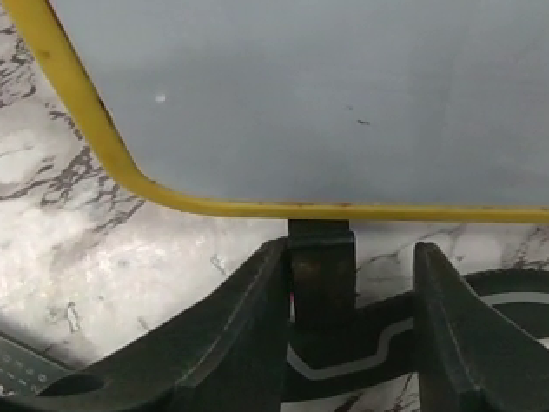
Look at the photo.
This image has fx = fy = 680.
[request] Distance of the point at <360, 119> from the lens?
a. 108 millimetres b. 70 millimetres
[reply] a. 108 millimetres
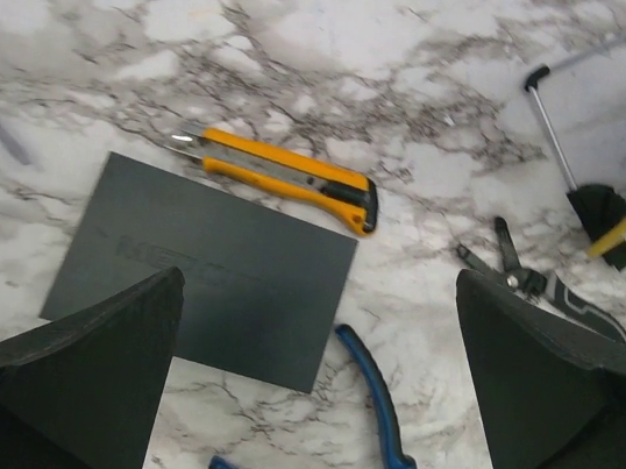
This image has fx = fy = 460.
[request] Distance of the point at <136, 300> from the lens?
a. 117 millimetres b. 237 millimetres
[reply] a. 117 millimetres
